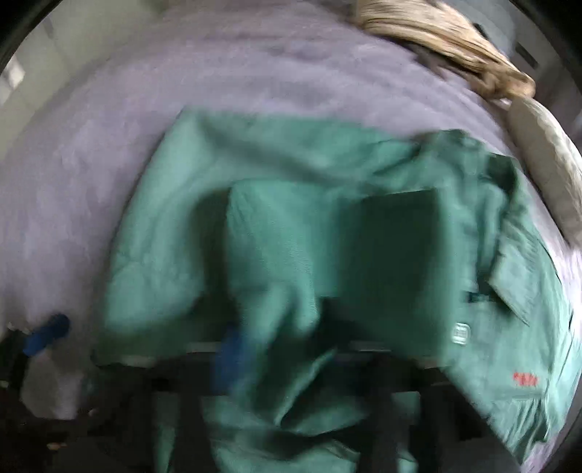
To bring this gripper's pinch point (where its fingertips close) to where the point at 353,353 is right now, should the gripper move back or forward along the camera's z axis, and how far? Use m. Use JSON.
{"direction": "back", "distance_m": 0.044}

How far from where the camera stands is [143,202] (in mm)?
125

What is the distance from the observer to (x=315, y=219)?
0.131 m

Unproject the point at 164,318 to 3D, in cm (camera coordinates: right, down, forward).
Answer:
(-7.4, 4.2, 11.7)

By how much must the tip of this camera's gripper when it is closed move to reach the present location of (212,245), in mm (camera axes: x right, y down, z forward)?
(-46, -39, 2)

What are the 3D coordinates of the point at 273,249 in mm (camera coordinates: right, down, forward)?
(-7, 0, 112)

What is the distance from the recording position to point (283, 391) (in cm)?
9.2

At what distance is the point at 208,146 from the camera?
0.144 m

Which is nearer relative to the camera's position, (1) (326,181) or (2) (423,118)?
(1) (326,181)

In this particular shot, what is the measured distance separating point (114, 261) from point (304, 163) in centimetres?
14.3

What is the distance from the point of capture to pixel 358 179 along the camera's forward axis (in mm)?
139

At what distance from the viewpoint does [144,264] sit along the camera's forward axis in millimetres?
119

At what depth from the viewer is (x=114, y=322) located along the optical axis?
4.18 inches

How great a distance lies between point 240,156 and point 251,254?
0.249 feet

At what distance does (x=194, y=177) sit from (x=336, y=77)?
19.7 centimetres

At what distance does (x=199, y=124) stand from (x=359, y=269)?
0.509 ft

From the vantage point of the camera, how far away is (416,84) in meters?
0.201

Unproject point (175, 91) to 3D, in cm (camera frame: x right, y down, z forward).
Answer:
(-12.2, -17.3, 17.8)

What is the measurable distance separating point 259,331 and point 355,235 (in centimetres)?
8.0

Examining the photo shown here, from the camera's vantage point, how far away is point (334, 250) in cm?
13.1

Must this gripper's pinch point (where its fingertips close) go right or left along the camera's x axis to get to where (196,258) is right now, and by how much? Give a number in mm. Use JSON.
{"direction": "left", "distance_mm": 55}

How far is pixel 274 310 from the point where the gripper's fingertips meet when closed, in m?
0.025

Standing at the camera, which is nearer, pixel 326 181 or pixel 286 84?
pixel 326 181

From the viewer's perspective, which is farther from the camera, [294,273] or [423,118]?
[423,118]

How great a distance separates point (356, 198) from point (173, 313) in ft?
0.443
